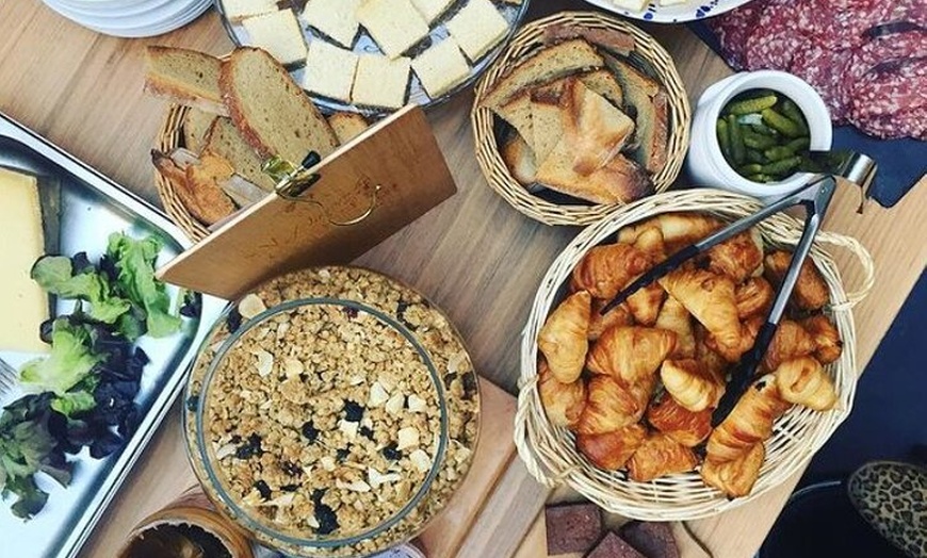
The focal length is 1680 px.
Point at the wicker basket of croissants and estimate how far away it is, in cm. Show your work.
Location: (684, 359)
Edge pixels: (521, 452), (869, 257)
Size in pixels = sqrt((869 - 521)^2 + (452 - 257)^2) = 399 px
Actual size ≈ 35.0 cm
Depth = focal length * actual size / size in pixels = 1680 * 35.0 / 399 = 147.4 cm
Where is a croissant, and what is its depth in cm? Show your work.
Location: (673, 229)
Edge pixels: (618, 233), (721, 224)
Size in pixels = sqrt((721 - 618)^2 + (233 - 224)^2) = 103 px
Actual size ≈ 9.2 cm
Depth = focal length * actual size / size in pixels = 1680 * 9.2 / 103 = 150.1 cm
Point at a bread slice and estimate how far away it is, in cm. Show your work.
Location: (543, 69)
Edge pixels: (483, 99), (592, 47)
Size in pixels = sqrt((592 - 483)^2 + (99 - 47)^2) = 121 px
Actual size ≈ 11.1 cm
Depth = focal length * actual size / size in pixels = 1680 * 11.1 / 121 = 154.1 cm
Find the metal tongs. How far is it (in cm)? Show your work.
Location: (813, 222)
Edge pixels: (713, 424), (856, 153)
Size in pixels = sqrt((856 - 713)^2 + (424 - 153)^2) = 306 px
Actual size ≈ 26.1 cm
Depth = focal length * actual size / size in pixels = 1680 * 26.1 / 306 = 143.3 cm
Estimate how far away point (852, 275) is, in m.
1.564
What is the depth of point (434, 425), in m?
1.444
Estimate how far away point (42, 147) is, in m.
1.585
